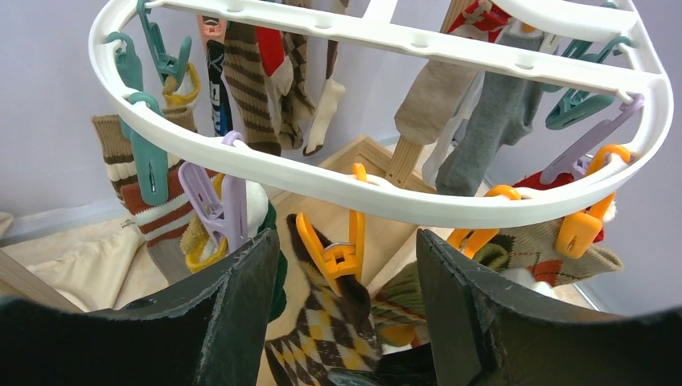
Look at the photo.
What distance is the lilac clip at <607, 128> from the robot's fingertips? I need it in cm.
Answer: 16.3 centimetres
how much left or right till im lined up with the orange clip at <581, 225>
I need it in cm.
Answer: right: 11.8 centimetres
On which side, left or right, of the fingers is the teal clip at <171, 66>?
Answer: left
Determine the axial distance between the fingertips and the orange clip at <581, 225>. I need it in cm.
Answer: 1.8 centimetres
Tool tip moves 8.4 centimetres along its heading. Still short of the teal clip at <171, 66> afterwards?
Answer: yes
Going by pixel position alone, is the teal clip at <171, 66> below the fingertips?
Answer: no
